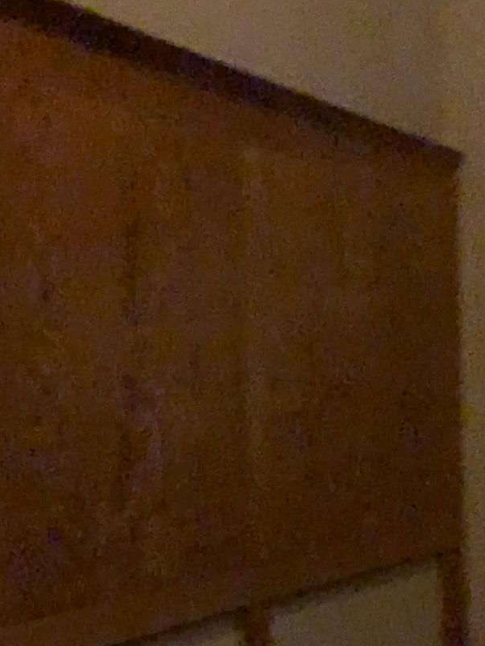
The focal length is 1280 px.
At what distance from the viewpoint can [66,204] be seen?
277 centimetres

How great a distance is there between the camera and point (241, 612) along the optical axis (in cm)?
334

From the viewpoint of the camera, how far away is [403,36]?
433 cm

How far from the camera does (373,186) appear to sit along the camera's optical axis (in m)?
4.10

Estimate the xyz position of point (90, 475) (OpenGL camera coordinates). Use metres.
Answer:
(-0.33, -0.33, -2.81)

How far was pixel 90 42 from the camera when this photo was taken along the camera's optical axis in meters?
2.88

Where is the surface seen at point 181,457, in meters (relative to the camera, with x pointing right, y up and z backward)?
(-0.15, -0.33, -3.12)

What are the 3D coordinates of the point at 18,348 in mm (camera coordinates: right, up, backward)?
(-453, -54, -2616)

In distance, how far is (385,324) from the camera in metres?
4.12

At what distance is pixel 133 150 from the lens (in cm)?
300

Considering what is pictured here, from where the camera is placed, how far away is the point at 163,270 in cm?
308

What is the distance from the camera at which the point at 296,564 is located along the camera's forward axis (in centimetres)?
359
